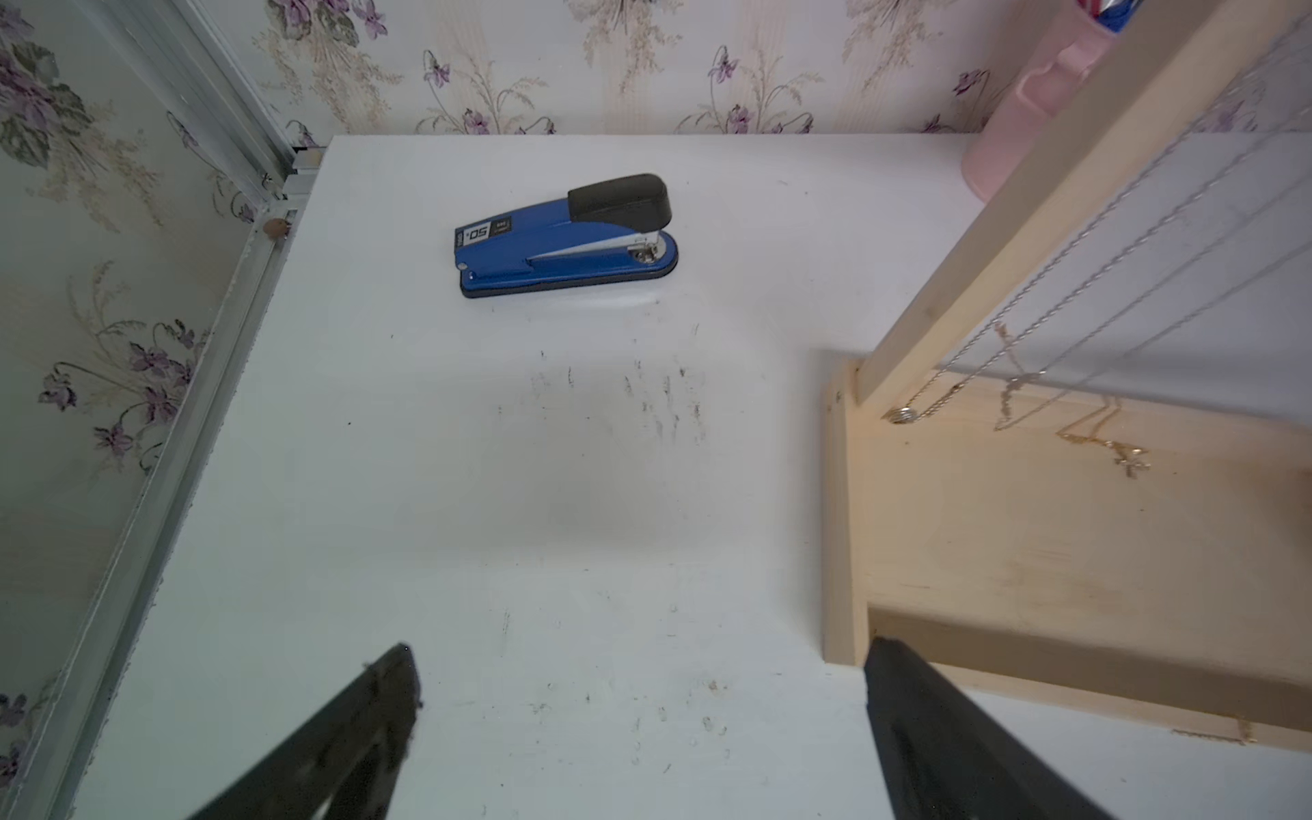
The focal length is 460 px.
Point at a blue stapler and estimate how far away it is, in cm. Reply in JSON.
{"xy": [590, 237], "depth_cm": 30.1}
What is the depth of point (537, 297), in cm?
32.7
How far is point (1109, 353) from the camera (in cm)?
31.3
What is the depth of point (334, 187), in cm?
37.0
